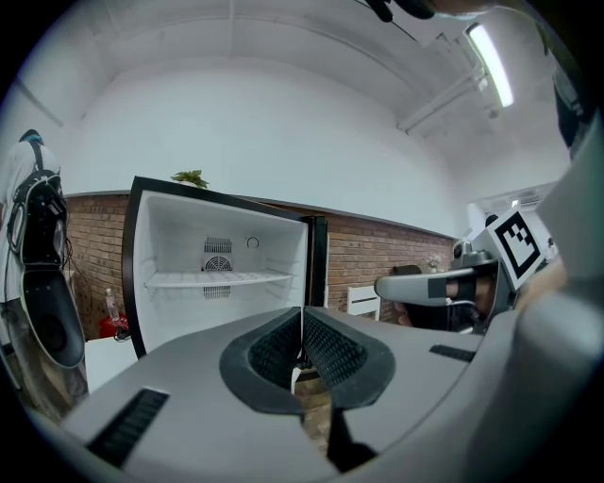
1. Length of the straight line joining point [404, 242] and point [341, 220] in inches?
33.9 in.
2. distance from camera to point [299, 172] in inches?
35.4 in.
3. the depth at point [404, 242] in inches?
53.7 in.
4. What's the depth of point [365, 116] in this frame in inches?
46.6 in.
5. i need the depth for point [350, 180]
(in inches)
40.3 in.
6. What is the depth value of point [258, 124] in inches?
32.6 in.
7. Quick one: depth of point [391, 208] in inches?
45.3 in.
